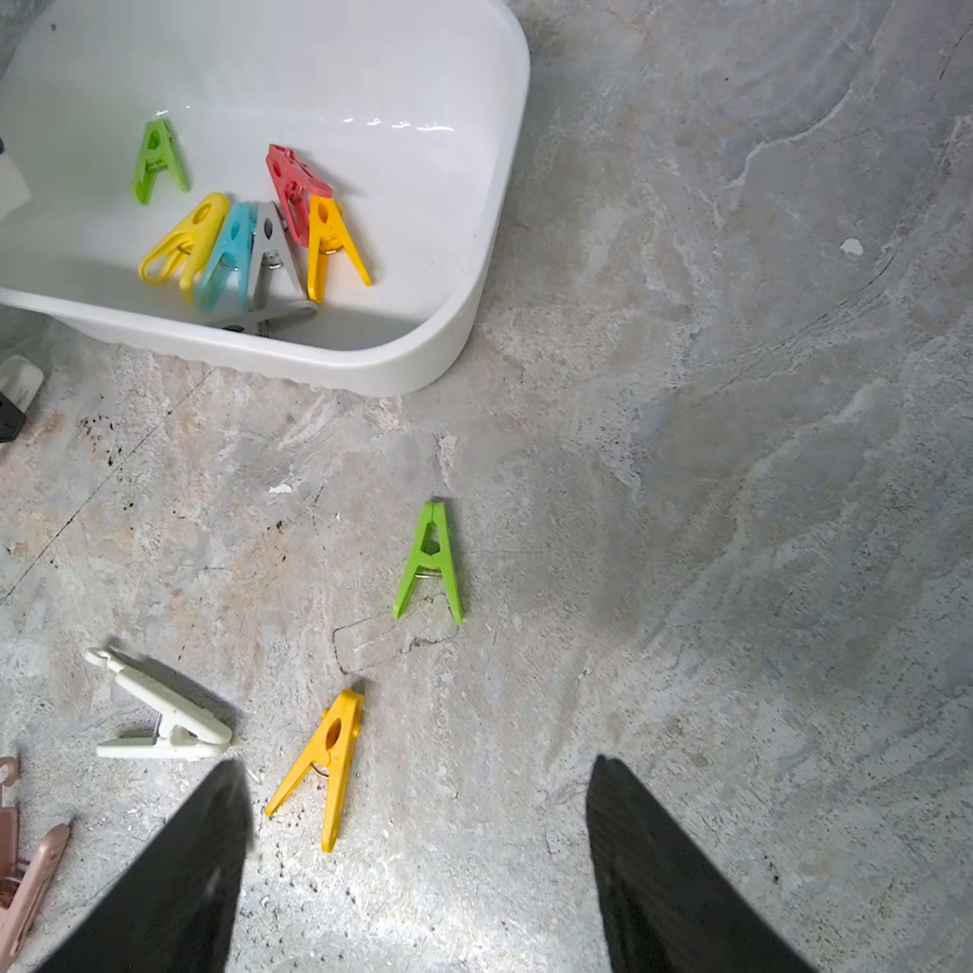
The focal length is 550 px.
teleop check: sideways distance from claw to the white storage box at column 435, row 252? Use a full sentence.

Taken left-right from the claw, the white storage box at column 435, row 252 is located 1.1 centimeters right.

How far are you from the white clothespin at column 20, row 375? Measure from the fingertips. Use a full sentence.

The distance separating the white clothespin at column 20, row 375 from the fingertips is 30.3 centimeters.

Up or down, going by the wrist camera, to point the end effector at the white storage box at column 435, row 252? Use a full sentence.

To aim directly at the white storage box at column 435, row 252, the end effector must shift, in its own camera frame, up.

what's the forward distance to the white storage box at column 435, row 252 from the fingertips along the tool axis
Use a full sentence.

The remaining forward travel before the fingers are even with the white storage box at column 435, row 252 is 22.7 centimeters.

